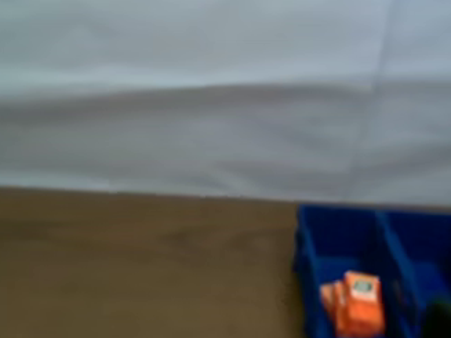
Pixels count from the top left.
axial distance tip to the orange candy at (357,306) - 0.28m
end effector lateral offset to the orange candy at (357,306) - Right 0.15m
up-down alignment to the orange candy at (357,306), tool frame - Down 0.27m
